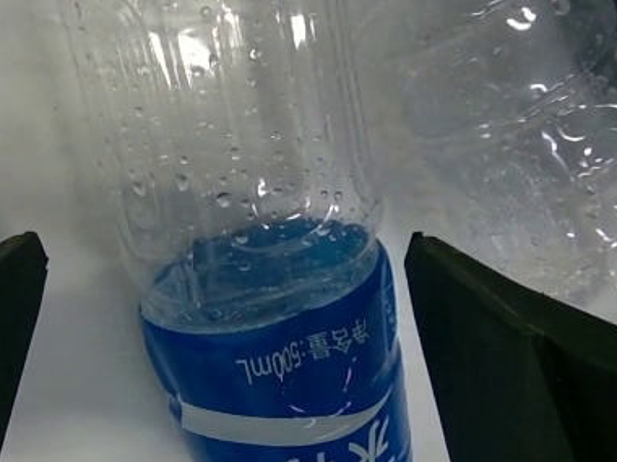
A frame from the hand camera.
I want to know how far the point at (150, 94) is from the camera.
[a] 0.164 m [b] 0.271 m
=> a
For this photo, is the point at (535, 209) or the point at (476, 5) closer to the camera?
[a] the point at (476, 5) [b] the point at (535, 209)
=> a
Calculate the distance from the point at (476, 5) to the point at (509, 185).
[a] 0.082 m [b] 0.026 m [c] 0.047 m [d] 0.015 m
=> c
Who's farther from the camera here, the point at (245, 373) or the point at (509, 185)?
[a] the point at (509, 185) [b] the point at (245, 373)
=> a
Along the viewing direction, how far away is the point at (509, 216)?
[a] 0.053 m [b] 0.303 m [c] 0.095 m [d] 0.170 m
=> d
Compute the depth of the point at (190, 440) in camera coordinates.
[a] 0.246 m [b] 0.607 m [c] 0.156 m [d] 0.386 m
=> c
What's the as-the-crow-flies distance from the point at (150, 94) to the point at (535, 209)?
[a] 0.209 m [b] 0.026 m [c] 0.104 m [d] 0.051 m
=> c
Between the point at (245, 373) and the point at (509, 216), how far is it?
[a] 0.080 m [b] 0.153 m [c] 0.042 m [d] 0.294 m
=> a
